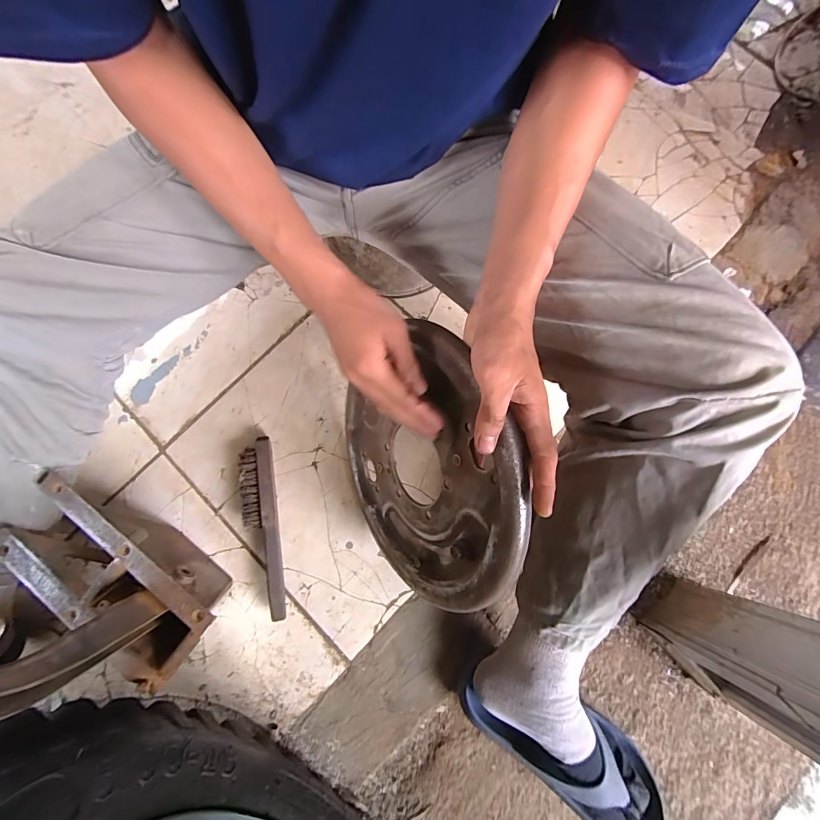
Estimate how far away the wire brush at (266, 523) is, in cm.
54.1
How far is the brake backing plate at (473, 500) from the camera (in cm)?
42.3
